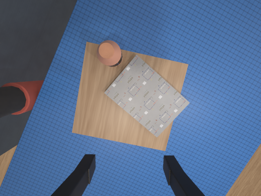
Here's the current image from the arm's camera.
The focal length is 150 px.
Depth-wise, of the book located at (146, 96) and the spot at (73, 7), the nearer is the book located at (146, 96).
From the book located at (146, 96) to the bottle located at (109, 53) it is 169 millimetres.
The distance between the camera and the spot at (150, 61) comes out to 426 millimetres.
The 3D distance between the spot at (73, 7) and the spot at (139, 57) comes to 675 millimetres.
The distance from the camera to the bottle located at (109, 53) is 304 millimetres.
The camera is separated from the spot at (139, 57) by 406 millimetres.
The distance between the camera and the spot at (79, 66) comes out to 428 millimetres.
